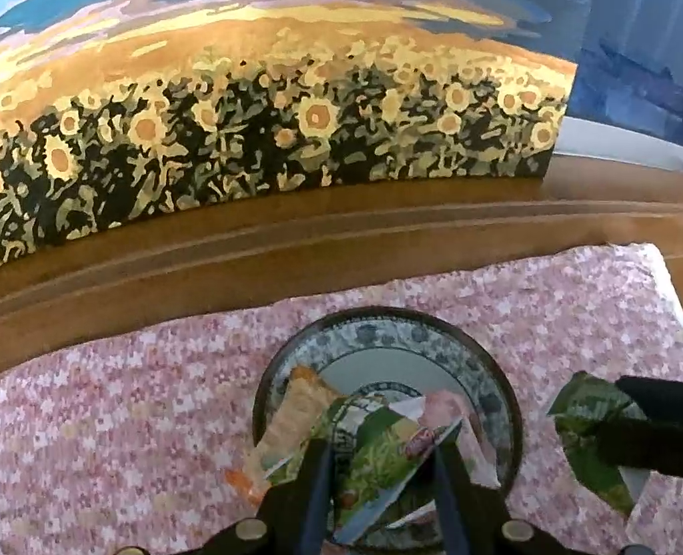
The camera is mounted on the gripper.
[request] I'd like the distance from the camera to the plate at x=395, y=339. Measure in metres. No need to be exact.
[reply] 0.30 metres
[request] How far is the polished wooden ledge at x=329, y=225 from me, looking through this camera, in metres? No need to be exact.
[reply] 0.28 metres
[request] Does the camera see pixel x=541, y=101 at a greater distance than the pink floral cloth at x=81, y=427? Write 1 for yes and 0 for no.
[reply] 1
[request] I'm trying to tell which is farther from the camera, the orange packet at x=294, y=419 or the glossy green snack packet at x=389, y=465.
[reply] the orange packet
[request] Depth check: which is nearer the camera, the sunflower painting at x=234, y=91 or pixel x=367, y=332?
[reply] the sunflower painting at x=234, y=91
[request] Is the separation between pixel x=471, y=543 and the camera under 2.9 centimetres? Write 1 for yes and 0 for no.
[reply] 0
